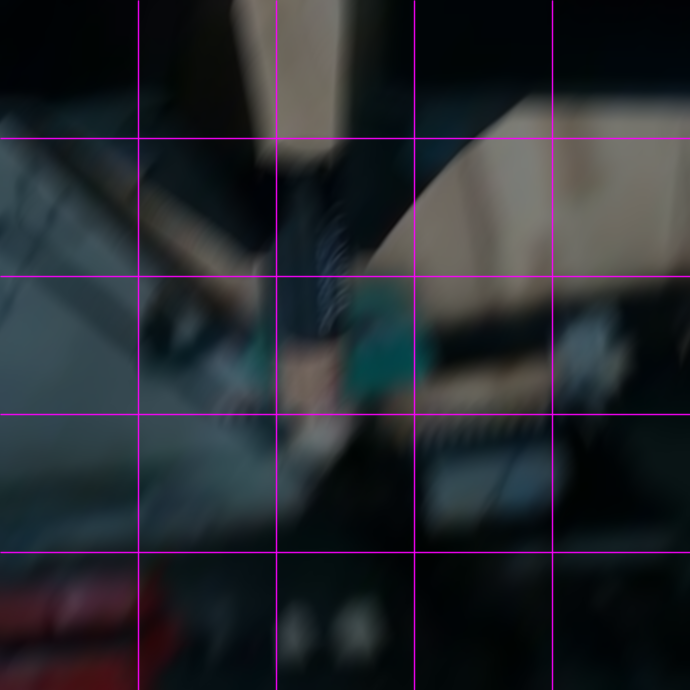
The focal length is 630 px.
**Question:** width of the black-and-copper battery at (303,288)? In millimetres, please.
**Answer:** 13

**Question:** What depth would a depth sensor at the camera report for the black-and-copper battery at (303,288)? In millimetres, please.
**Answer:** 103

